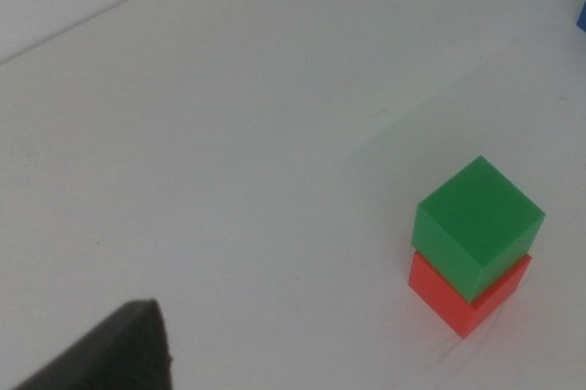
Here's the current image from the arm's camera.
lateral delta fingertips to the green cube
right: 1.9 inches
how far forward along the gripper's axis is the green cube relative to the finger tips
10.3 inches
